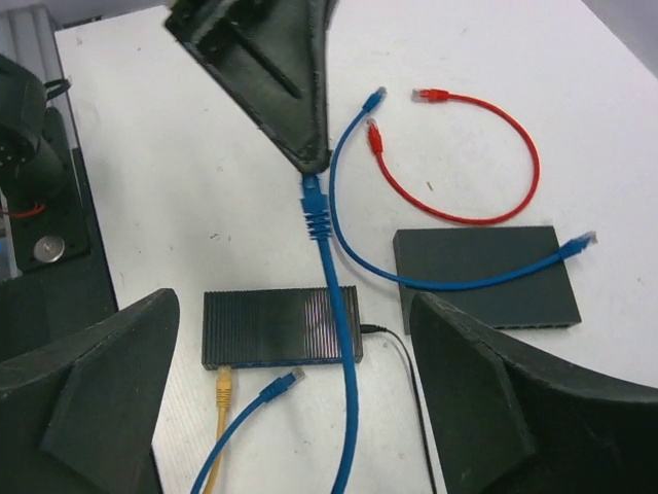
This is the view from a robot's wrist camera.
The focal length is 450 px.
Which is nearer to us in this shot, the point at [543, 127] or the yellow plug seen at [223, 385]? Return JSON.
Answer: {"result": "yellow plug seen at [223, 385]"}
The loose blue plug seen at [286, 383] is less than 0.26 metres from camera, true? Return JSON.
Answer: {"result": false}
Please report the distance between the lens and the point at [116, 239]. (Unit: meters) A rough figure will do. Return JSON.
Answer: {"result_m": 0.44}
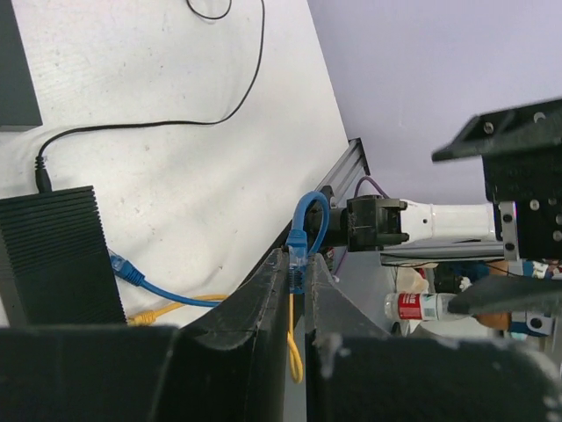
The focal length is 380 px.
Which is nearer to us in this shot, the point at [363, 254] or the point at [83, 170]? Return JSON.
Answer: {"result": "point at [83, 170]"}
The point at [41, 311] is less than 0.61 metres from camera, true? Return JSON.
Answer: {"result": true}
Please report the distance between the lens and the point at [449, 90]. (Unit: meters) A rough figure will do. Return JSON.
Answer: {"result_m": 0.71}
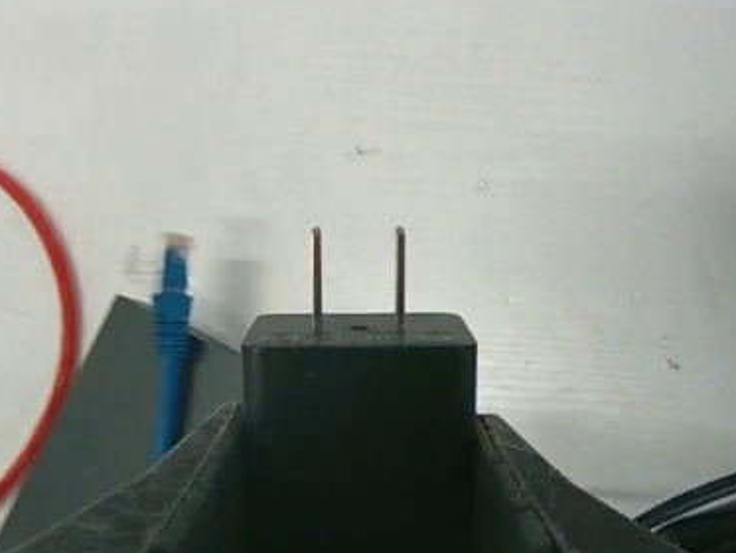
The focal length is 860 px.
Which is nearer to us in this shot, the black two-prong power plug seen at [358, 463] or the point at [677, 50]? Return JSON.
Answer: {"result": "black two-prong power plug seen at [358, 463]"}
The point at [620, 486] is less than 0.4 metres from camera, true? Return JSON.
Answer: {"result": true}
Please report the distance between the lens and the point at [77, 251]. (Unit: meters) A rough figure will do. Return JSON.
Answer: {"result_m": 0.36}
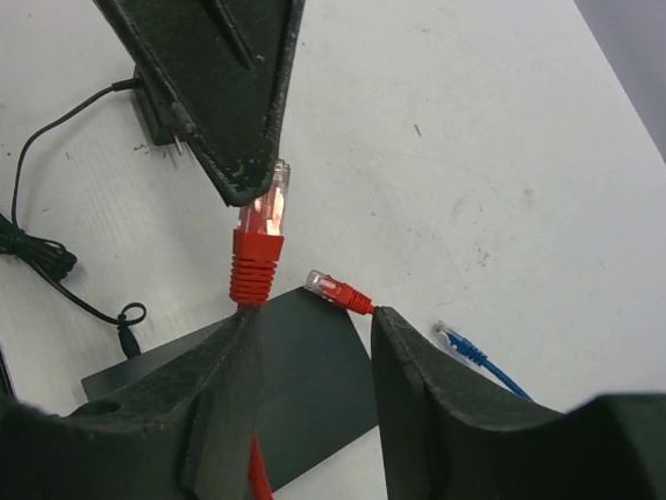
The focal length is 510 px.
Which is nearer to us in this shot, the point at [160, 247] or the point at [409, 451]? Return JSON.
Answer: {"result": "point at [409, 451]"}
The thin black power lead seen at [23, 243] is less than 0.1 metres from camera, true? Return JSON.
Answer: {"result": false}
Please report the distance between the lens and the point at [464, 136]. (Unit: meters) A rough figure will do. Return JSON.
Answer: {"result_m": 0.48}
